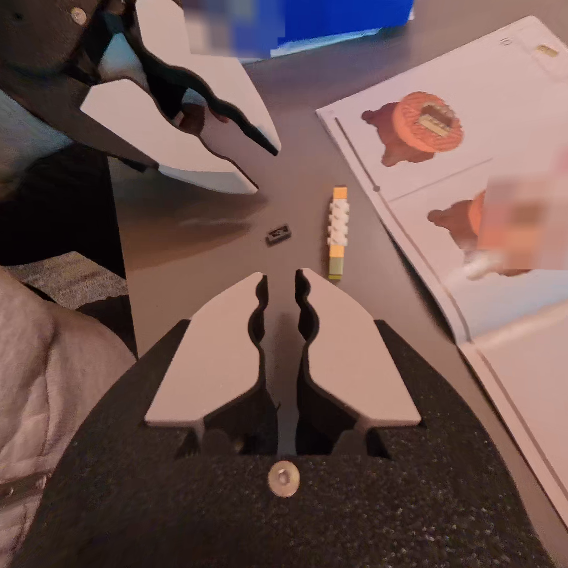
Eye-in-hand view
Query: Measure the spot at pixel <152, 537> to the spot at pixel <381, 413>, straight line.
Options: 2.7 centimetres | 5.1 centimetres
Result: 5.1 centimetres
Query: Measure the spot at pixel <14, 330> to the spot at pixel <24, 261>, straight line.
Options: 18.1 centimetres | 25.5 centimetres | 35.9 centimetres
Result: 18.1 centimetres
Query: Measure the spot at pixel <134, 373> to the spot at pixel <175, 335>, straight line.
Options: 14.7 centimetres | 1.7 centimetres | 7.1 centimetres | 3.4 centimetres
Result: 1.7 centimetres
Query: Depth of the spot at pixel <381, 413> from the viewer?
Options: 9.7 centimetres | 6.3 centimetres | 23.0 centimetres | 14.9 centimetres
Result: 6.3 centimetres
